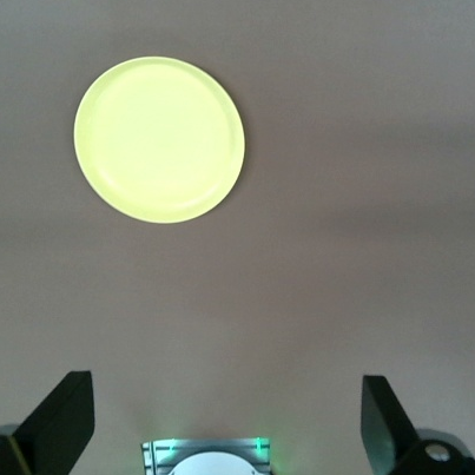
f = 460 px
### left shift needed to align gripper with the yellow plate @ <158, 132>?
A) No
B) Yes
B)

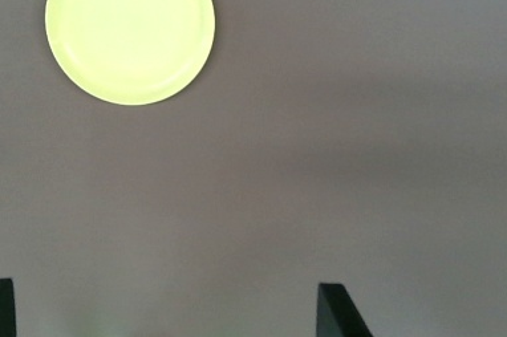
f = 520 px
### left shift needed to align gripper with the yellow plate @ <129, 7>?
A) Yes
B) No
A)

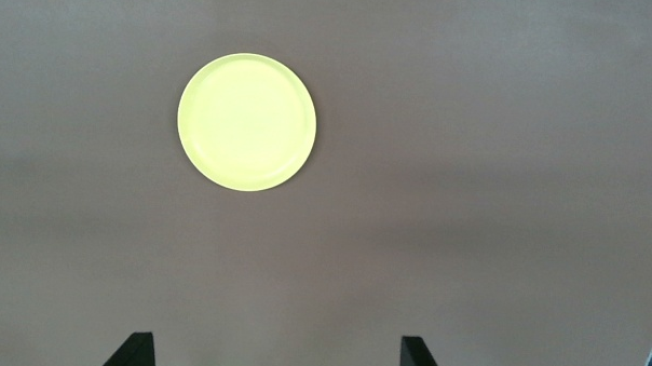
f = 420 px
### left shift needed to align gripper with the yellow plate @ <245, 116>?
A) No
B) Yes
B)

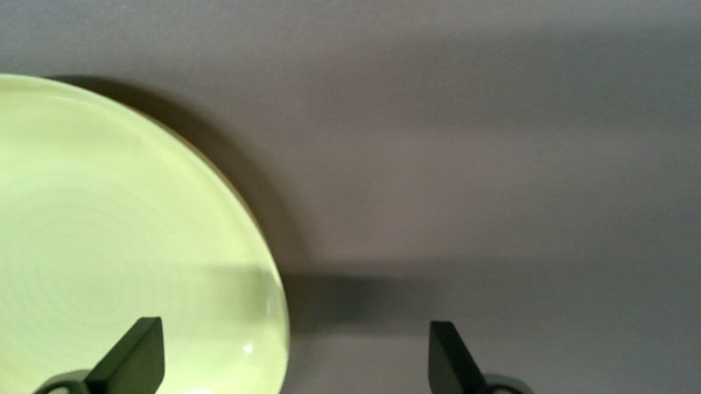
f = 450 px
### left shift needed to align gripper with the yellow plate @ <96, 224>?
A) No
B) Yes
B)

